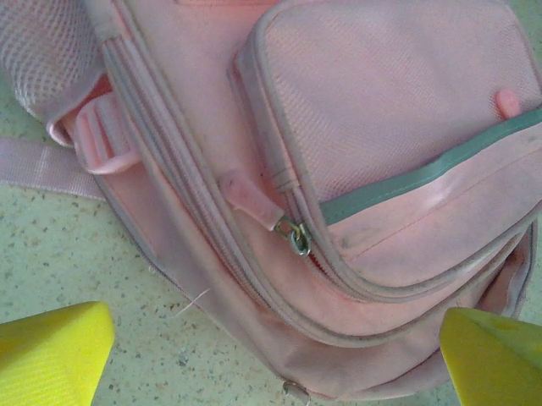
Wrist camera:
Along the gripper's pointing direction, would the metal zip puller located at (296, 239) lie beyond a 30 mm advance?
yes

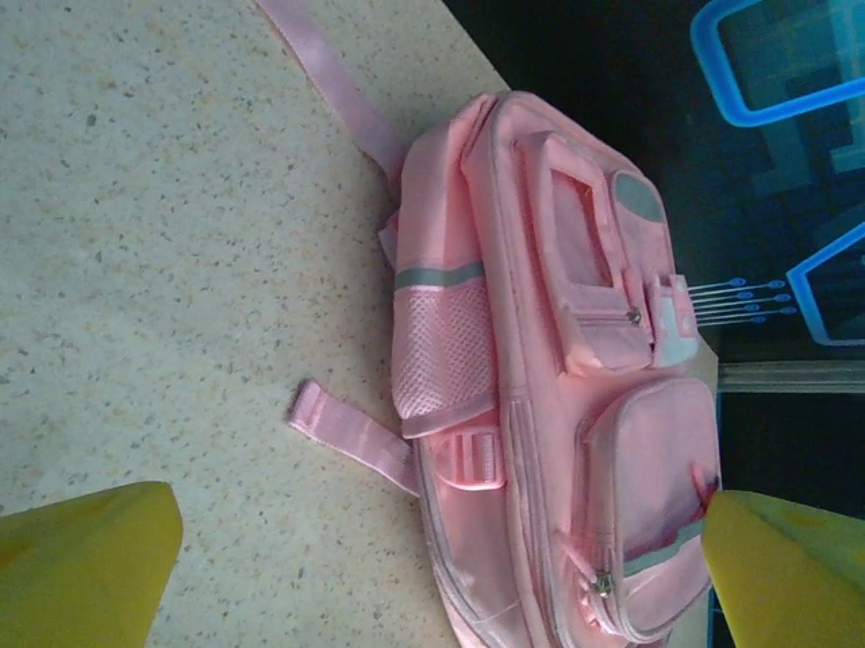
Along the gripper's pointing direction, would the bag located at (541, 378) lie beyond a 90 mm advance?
yes

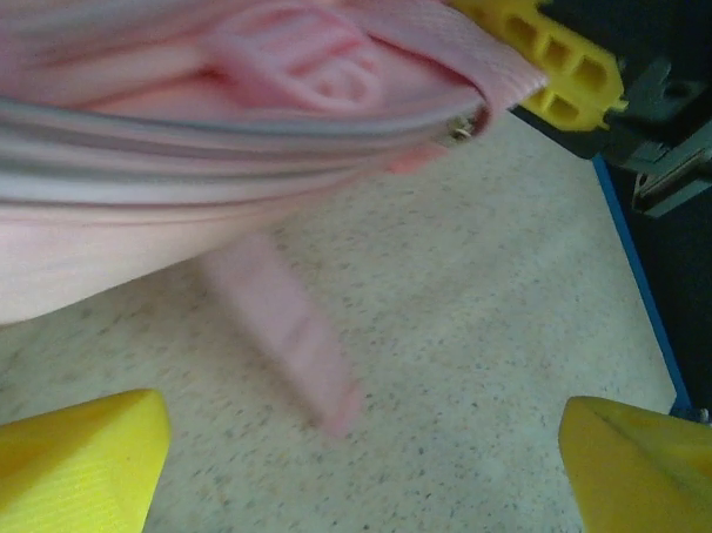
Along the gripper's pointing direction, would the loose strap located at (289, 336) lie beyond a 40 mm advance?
yes

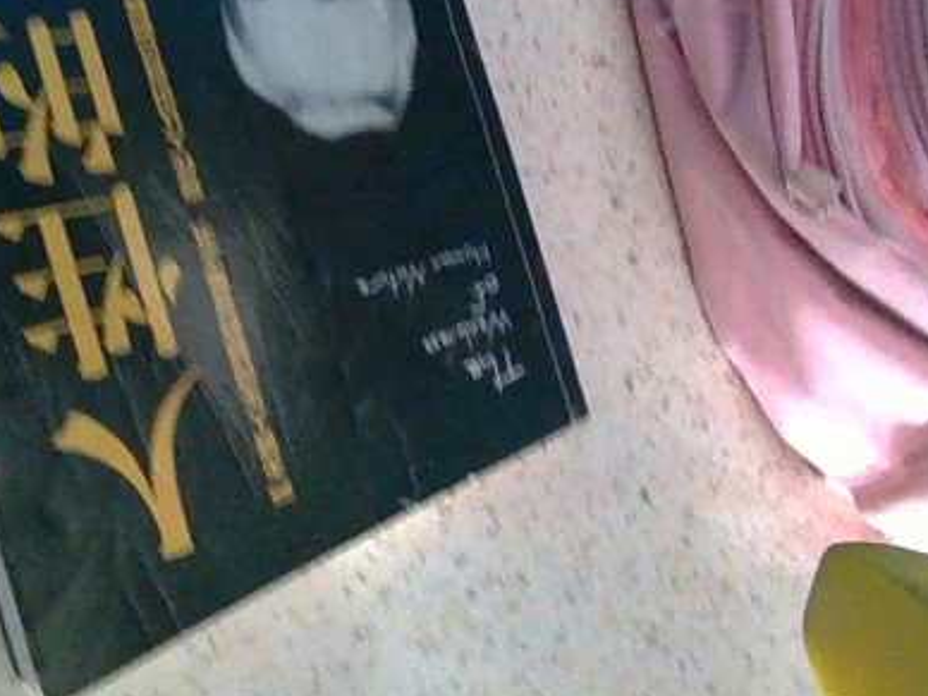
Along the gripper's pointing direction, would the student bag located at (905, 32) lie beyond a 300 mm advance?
no

